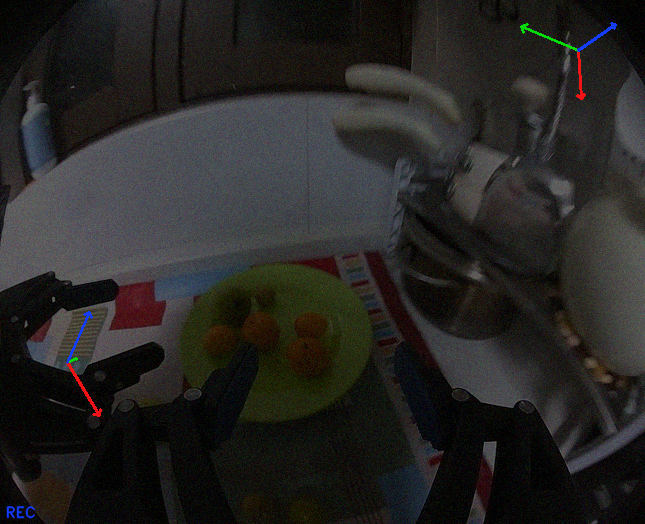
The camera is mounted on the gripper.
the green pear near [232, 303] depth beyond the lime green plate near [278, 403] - 5.6 centimetres
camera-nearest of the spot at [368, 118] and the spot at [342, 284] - the spot at [368, 118]
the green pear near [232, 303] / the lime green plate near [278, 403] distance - 12.1 centimetres
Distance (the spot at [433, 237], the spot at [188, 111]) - 32.9 centimetres
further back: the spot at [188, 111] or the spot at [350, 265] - the spot at [350, 265]
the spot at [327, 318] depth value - 29.5 centimetres
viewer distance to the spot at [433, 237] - 24.4 centimetres
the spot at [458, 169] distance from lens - 23.2 centimetres
